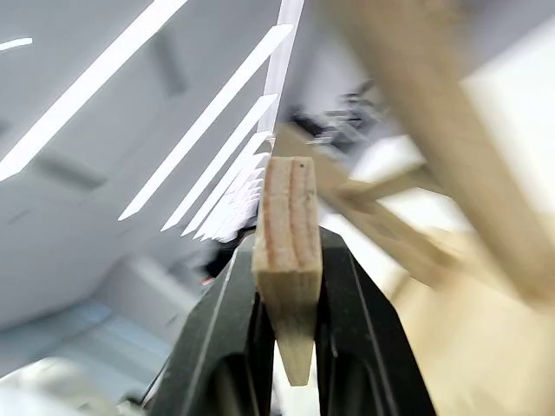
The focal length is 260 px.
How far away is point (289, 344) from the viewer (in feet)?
0.264

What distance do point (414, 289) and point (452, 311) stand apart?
60 mm

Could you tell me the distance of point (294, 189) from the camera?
0.231 feet

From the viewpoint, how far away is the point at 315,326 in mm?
71

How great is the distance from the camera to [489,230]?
0.136 metres

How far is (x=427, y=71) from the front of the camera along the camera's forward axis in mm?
105

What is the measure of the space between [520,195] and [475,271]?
102mm

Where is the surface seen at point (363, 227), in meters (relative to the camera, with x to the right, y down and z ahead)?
(0.070, 0.006, 0.237)

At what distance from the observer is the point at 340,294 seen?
0.062 meters

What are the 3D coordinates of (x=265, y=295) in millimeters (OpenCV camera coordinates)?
(-5, 18, 62)

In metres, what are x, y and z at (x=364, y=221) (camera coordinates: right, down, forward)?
(0.071, 0.001, 0.235)

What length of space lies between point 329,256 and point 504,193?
113 millimetres

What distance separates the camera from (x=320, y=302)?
0.216 ft

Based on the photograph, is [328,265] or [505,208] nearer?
[328,265]

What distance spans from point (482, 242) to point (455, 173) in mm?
47

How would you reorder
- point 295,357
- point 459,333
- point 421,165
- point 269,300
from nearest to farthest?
1. point 269,300
2. point 295,357
3. point 421,165
4. point 459,333

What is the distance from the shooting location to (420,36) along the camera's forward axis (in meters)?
0.101

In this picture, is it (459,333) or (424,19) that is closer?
(424,19)

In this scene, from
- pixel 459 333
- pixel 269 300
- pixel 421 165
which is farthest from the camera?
pixel 459 333

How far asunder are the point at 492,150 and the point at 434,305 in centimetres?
15.5

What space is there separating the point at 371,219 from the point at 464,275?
0.286ft

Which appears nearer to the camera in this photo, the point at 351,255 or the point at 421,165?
the point at 351,255

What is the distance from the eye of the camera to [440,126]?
0.114 meters
